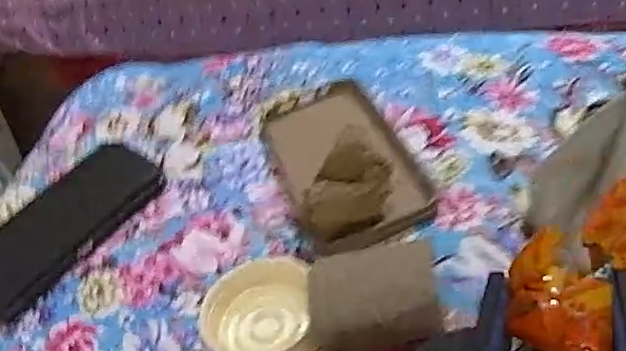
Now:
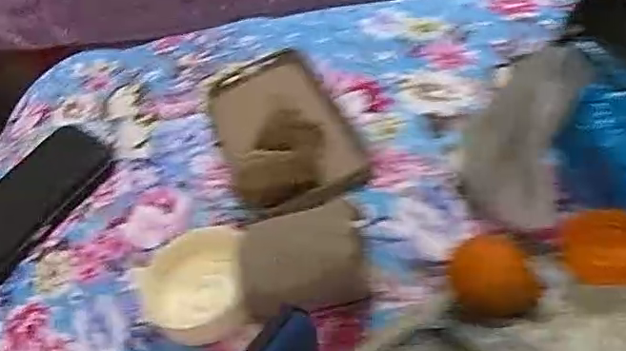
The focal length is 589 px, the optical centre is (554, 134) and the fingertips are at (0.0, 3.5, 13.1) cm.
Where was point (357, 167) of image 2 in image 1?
[424, 205]
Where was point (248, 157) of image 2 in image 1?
[316, 190]
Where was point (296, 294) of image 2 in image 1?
[375, 331]
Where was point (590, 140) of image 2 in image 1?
out of view
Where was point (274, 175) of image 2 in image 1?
[342, 209]
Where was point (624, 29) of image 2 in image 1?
out of view
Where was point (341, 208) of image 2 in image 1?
[419, 248]
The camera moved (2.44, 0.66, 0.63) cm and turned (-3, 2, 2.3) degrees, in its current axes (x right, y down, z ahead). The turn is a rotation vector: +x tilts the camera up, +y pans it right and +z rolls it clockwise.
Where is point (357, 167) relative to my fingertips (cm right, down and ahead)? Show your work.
Match in image 1: (424, 205)
Lens distortion: too large to triangulate
Depth ≈ 29.4 cm
Right of the camera ≈ -10.2 cm
Down from the camera ≈ 1.8 cm
Offset = (right, down, depth) − fingertips = (-10.2, 1.8, 29.4) − (0.0, 3.5, 13.1) = (-10.2, -1.7, 16.3) cm
Between the fingers? no
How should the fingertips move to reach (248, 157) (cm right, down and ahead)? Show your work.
Match in image 1: (316, 190)
Lens distortion: too large to triangulate
Depth ≈ 26.0 cm
Right of the camera ≈ -15.0 cm
Down from the camera ≈ 1.1 cm
Offset = (right, down, depth) − fingertips = (-15.0, 1.1, 26.0) − (0.0, 3.5, 13.1) = (-15.0, -2.4, 12.9) cm
Between the fingers? no
